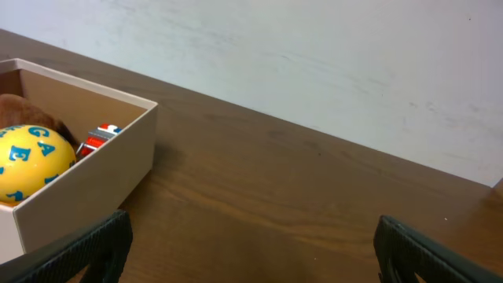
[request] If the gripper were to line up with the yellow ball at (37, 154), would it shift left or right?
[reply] left
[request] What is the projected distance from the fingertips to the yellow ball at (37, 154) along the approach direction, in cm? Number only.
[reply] 9.8
